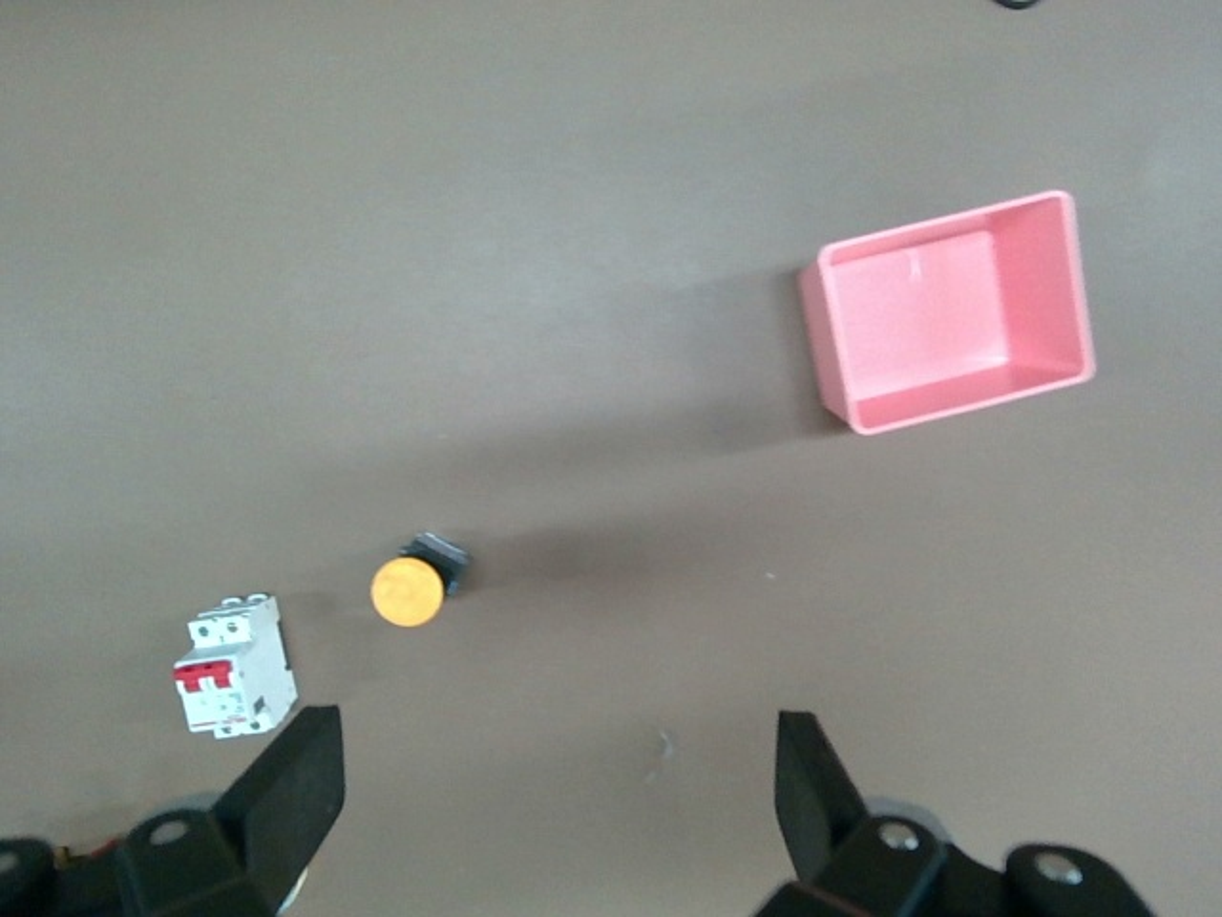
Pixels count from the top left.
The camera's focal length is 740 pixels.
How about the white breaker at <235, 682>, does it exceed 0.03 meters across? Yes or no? yes
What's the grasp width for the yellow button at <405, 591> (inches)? around 1.6 inches
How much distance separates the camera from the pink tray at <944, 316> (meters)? around 0.484 meters
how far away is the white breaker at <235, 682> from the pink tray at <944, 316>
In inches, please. around 19.5 inches
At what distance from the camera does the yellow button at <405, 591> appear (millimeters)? around 411 millimeters
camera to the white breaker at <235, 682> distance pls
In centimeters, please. around 42.7 centimeters
